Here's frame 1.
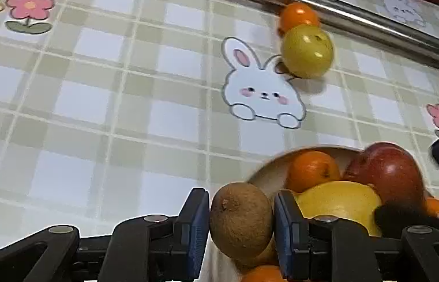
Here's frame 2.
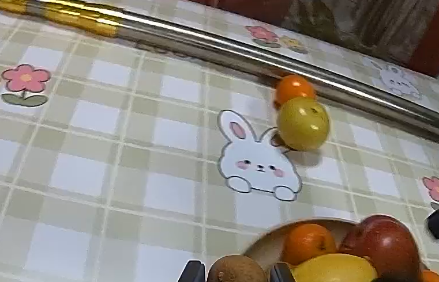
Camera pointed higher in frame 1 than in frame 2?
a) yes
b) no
b) no

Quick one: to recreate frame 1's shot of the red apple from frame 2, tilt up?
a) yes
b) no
b) no

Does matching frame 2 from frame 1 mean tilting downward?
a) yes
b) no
b) no

